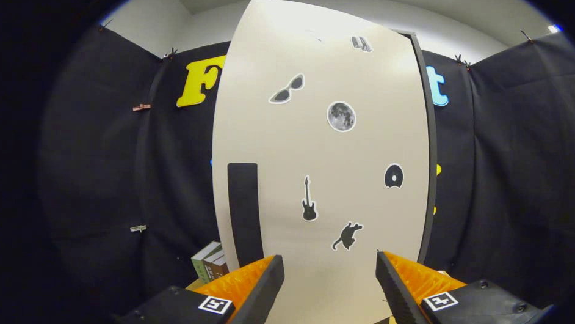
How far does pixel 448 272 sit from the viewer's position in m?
0.891

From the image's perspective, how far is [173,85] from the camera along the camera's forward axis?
2.640ft

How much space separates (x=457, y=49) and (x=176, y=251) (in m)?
2.549

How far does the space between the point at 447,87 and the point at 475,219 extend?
1060 millimetres

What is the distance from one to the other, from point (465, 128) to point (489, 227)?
78.7cm

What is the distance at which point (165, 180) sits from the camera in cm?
77.7

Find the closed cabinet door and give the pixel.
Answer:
(325, 189)

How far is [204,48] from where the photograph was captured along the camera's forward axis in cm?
84.1

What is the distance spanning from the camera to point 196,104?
2.638 ft

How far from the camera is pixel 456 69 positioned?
944 mm

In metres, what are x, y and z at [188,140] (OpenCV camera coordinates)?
(-0.430, -0.106, 0.789)

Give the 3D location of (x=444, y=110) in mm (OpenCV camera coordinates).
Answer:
(971, -402, 949)

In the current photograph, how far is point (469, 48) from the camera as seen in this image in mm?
943

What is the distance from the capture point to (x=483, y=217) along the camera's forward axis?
0.752 metres

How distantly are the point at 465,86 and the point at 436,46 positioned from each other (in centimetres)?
47.8
